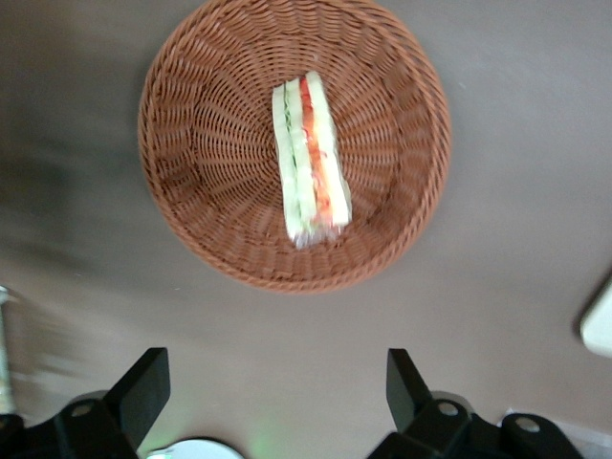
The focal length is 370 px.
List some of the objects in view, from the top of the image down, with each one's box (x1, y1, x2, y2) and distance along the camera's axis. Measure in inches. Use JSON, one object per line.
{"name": "brown wicker basket", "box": [139, 0, 450, 293], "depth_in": 15.4}
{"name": "wrapped sandwich", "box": [273, 72, 352, 249], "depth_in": 11.7}

